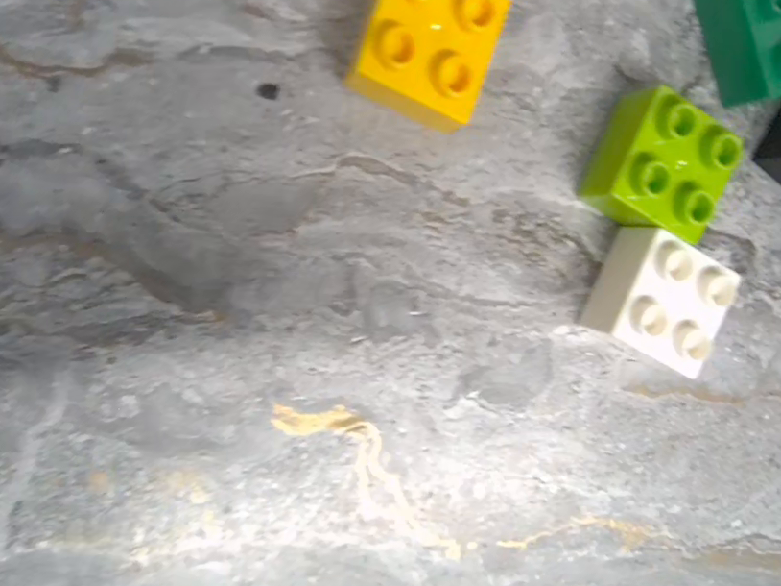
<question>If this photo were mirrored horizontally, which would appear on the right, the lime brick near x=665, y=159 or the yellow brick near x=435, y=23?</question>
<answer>the yellow brick</answer>
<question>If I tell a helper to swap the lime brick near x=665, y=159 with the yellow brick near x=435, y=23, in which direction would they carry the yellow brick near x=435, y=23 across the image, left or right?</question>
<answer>right</answer>
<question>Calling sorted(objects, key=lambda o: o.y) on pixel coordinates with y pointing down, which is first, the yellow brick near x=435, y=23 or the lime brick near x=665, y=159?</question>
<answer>the yellow brick</answer>
